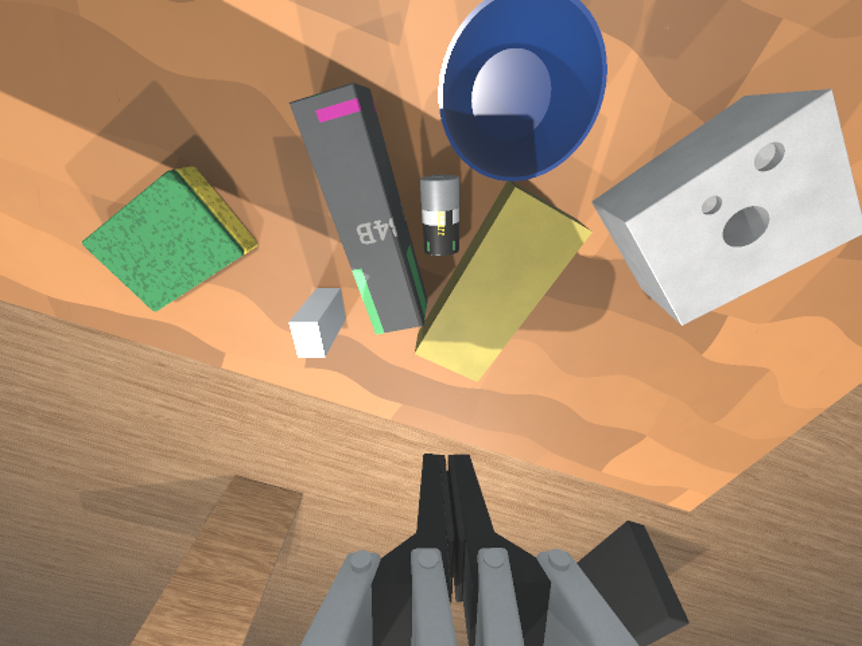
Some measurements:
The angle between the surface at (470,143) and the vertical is 26°.
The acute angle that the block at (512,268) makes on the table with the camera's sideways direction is 63°.
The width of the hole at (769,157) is 1.4 cm.
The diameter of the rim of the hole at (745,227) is 2.3 cm.
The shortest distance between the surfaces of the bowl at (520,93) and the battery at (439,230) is 1.9 cm.
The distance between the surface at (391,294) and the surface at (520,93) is 14.7 cm.
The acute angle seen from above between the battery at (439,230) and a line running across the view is 87°.
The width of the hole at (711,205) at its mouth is 1.0 cm.
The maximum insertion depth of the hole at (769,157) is 0.6 cm.
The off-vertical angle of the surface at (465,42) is 22°.
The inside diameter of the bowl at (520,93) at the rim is 8.1 cm.
